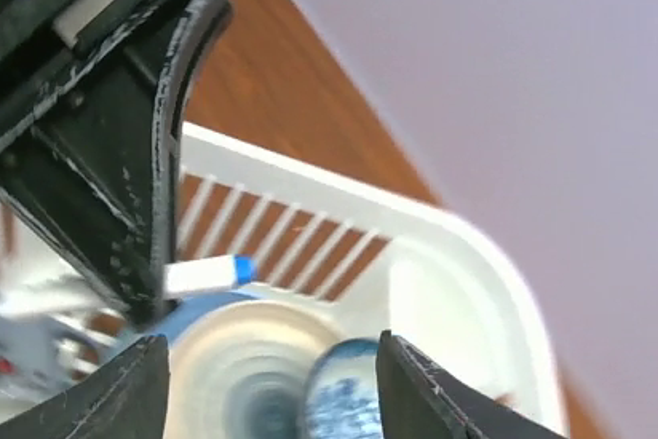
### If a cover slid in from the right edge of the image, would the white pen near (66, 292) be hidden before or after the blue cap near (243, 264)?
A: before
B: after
B

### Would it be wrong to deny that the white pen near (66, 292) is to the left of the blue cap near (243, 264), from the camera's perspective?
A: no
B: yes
B

